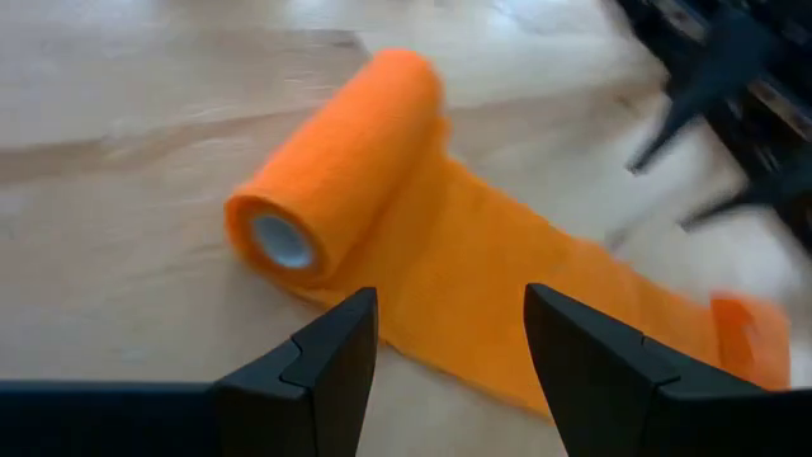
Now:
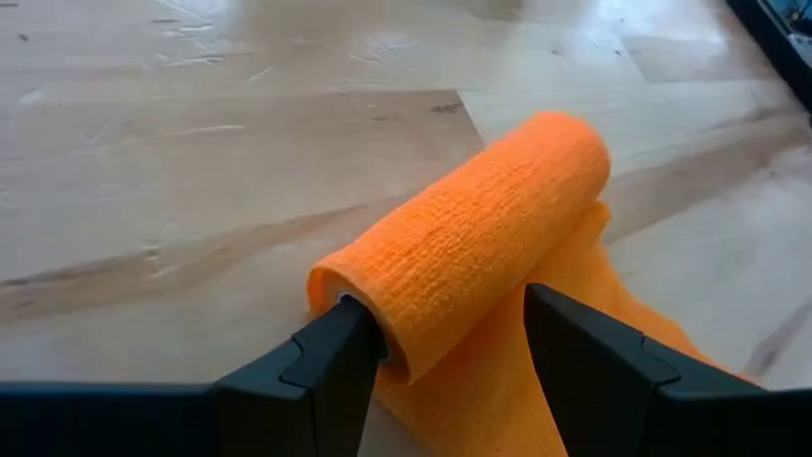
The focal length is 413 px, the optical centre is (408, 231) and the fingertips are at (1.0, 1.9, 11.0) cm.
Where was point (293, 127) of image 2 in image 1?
[214, 52]
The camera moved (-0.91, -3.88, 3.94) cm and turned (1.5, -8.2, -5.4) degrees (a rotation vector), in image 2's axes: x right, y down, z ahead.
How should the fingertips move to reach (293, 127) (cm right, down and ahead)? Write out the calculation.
Same point in image 1: (214, 52)
Lens distortion: small
Without the rotation = (214, 52) rotated by (-1.5, 8.2, 5.4) degrees = (299, 60)
Disparity in y = 60 - 127 = -67 px
Pixels from centre = 60 - 231 = -171 px
Depth = (focal length * move down - pixels from centre * move ahead) / disparity = (413 * (-3.88) - (-171) * 3.94) / (-67) = (-1602.44 - (-673.74)) / (-67) = -928.7 / (-67) = 13.9 cm
Right of the camera = (x - centre x) * depth / focal length = (293 - 408) * 13.9 / 413 = -3.9 cm
Down from the camera = (y - centre y) * depth / focal length = (127 - 231) * 13.9 / 413 = -3.5 cm
Offset = (right, down, depth) - fingertips = (-3.9, -3.5, 13.9) - (1.0, 1.9, 11.0) = (-4.9, -5.4, 2.9) cm
Would closing now pinch that exact spot? no
